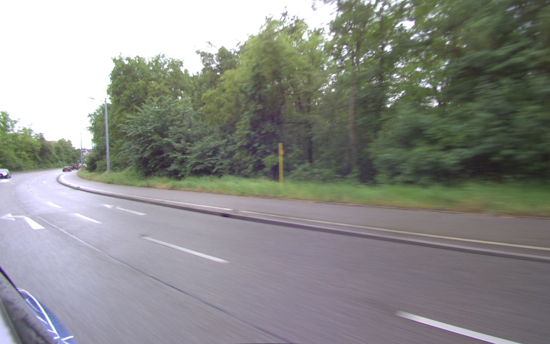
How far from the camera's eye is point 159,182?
21.3 meters

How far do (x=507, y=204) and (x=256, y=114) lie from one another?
534 inches

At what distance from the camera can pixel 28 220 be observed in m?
9.73

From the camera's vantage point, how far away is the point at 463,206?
776 centimetres

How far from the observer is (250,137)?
19264 mm

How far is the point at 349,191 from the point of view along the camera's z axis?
1039 cm

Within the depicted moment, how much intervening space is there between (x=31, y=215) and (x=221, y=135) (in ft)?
60.6

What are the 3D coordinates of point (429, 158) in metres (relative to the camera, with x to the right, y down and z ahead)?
(5.40, -0.43, 9.74)

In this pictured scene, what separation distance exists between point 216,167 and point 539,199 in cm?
1676

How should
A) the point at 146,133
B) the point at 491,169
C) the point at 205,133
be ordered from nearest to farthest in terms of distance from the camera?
the point at 491,169, the point at 205,133, the point at 146,133

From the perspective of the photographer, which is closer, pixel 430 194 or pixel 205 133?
pixel 430 194

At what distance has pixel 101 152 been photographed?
44.7m

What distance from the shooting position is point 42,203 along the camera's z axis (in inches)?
603

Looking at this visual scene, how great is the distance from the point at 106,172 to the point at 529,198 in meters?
41.0

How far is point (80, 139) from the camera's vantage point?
6098 centimetres

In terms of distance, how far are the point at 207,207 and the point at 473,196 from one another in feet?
27.7

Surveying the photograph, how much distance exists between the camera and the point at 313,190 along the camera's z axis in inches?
447

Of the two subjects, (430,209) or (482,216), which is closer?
(482,216)

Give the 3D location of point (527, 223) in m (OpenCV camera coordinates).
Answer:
(5.78, 1.15, 6.44)

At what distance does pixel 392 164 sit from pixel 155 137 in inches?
711

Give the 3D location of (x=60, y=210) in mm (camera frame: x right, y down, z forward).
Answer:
(-8933, 1630, 12122)

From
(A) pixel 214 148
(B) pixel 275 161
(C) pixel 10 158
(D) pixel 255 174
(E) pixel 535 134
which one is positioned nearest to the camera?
(E) pixel 535 134

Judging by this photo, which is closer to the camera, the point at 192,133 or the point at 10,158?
the point at 192,133
